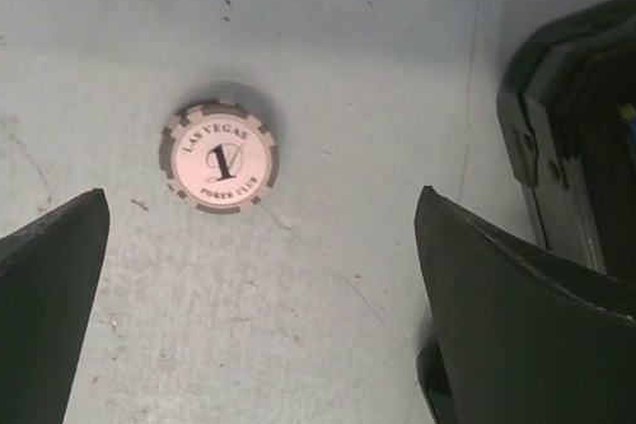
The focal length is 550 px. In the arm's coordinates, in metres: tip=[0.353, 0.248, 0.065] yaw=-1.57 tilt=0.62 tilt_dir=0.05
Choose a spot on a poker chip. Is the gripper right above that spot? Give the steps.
Poker chip: pixel (218, 144)
Spot straight below the gripper: (264, 157)
Error right in the image ~ -0.016 m
Error up in the image ~ 0.004 m
Image right, in the arm's axes = (cos(yaw), sin(yaw)) = (cos(-1.57), sin(-1.57)) = (0.001, -1.000)
Image up, in the arm's axes = (-sin(yaw), cos(yaw)) = (1.000, 0.001)
Move = error right * image right + error up * image up = -0.016 * (0.001, -1.000) + 0.004 * (1.000, 0.001) = (0.004, 0.016) m
Target = tip + move = (0.353, 0.248) + (0.004, 0.016) = (0.357, 0.264) m
Length of the move = sqrt(0.004**2 + 0.016**2) = 0.016 m
Lined up (within 0.02 m)? 0.016 < 0.02, so yes
